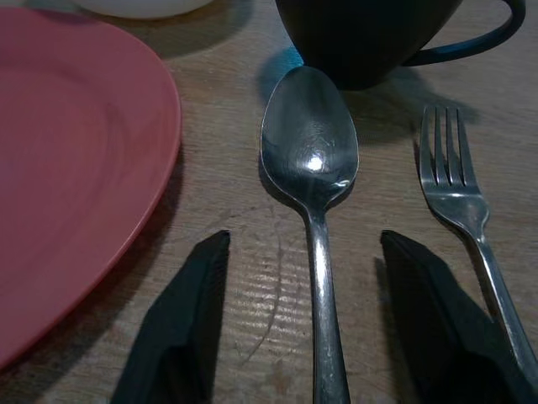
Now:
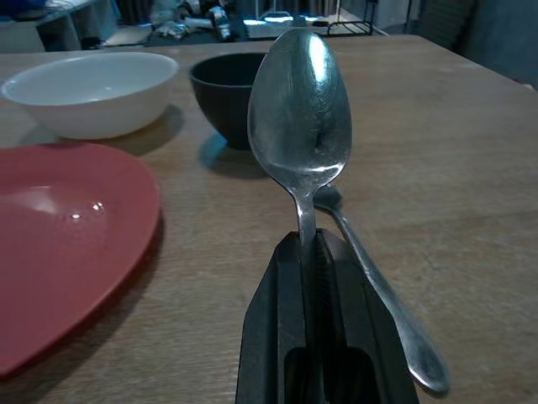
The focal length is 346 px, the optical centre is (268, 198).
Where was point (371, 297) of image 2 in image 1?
on the gripper
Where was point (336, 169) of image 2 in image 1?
moved
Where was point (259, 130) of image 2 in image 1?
moved
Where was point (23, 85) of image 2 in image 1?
out of view
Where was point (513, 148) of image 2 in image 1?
out of view
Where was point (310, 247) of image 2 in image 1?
on the gripper
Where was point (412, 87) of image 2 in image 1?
out of view
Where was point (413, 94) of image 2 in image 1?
out of view
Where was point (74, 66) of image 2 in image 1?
out of view
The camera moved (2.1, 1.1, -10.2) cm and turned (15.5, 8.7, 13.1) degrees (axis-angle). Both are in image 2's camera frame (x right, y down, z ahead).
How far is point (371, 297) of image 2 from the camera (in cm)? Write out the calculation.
Match in image 1: it moves with the camera, so can't triangulate
Depth by eye ≈ 7.5 cm
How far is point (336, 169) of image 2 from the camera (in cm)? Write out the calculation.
Match in image 1: it moved, so can't triangulate
Depth by eye ≈ 13.0 cm
